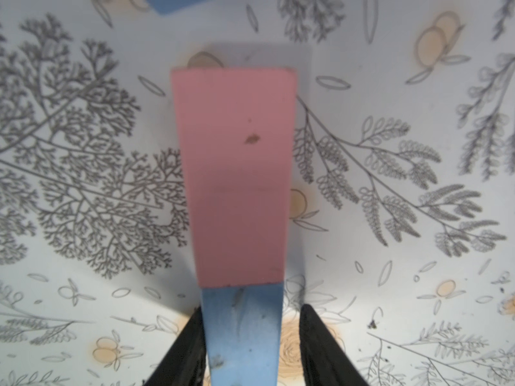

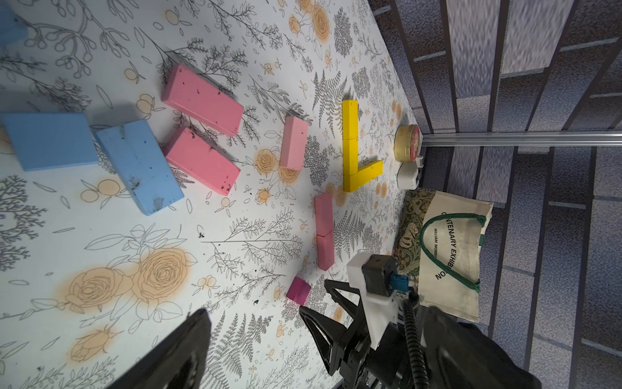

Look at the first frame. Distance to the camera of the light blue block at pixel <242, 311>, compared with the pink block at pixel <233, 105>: farther.
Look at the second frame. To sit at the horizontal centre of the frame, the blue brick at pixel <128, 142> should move right.
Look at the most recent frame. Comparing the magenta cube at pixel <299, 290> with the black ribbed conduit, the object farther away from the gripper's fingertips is the magenta cube.
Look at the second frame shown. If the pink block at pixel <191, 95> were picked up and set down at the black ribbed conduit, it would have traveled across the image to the right.
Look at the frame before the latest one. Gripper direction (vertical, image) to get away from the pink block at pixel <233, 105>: down.
